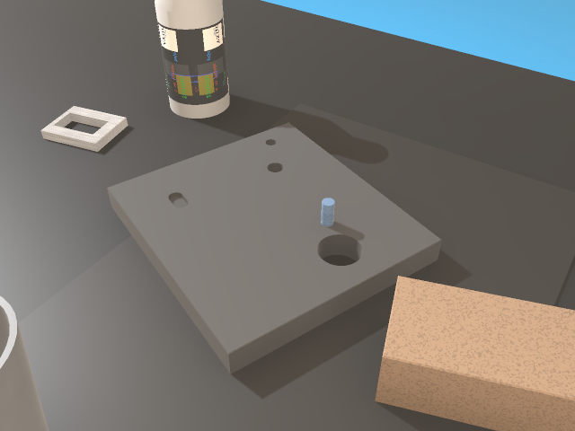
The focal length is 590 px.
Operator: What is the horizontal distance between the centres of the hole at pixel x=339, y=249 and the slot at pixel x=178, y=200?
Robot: roughly 0.13 m
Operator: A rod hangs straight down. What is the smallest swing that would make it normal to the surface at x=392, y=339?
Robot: roughly 1°
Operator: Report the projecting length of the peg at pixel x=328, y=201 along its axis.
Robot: roughly 0.02 m
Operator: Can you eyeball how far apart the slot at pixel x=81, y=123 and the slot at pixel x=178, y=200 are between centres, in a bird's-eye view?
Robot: roughly 0.17 m
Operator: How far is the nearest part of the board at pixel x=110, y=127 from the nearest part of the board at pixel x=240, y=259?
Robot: roughly 0.08 m
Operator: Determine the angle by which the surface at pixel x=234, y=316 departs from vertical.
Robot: roughly 90°
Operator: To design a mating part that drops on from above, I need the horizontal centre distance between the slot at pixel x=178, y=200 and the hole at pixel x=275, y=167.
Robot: roughly 0.08 m
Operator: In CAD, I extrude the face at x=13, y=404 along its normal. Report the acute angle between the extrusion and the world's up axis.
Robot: roughly 84°
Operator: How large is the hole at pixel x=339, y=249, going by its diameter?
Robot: roughly 0.03 m
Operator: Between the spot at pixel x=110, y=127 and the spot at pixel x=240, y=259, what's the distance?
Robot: roughly 0.23 m
